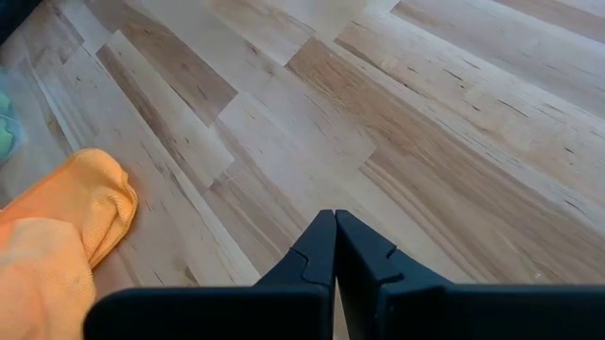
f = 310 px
Which object lies further away from the lens, the surface at (x=52, y=206) or the surface at (x=358, y=183)? Format: JSON

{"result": "surface at (x=52, y=206)"}

Which object lies further away from the lens, the surface at (x=266, y=186) or the surface at (x=561, y=206)? Format: JSON

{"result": "surface at (x=266, y=186)"}

Which object lies further away from the lens, the surface at (x=450, y=206) or the surface at (x=266, y=62)? Format: JSON

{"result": "surface at (x=266, y=62)"}

please estimate depth for the surface at (x=324, y=23)
(Unit: centimeters) Format: JSON

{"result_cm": 27.7}

Any idea how far the surface at (x=266, y=186) is from the surface at (x=450, y=206)? (Unit: centimeters) Format: JSON

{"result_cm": 13.5}

